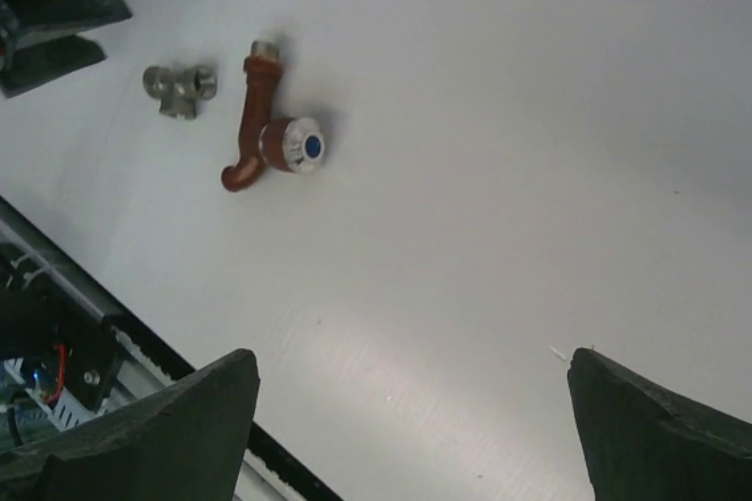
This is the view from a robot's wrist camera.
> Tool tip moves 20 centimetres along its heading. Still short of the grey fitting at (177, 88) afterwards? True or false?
true
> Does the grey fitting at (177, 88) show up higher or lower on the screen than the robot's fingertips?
higher
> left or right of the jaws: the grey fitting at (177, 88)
left
